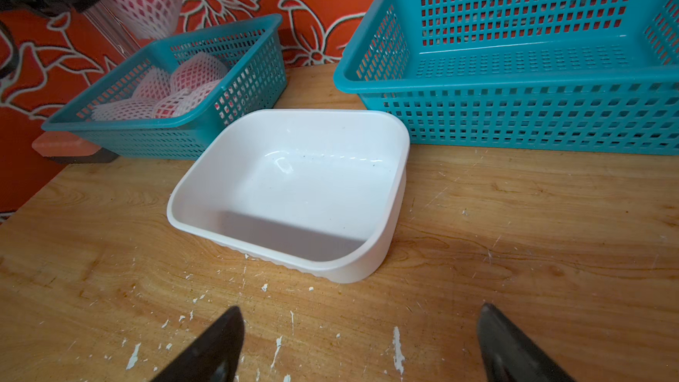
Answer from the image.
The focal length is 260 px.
Operator: Suppose a camera move to centre the teal basket located at (568,49) is too large. Which side of centre will the teal basket located at (568,49) end up on, left or right? Return JSON.
Robot: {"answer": "left"}
Operator: Does a rightward nudge carry the teal basket located at (568,49) away from the centre or toward the centre of the image? Return JSON.
Robot: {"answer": "away from the centre"}
